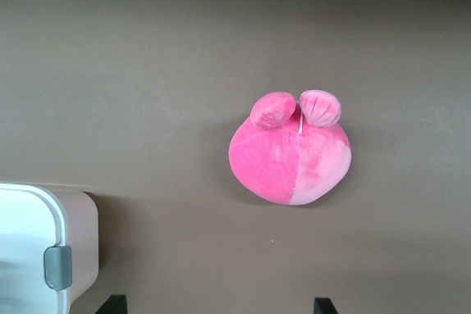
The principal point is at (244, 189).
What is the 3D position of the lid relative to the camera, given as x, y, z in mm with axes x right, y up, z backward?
-323, -88, -462
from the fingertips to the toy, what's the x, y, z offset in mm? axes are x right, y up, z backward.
70, 111, -265
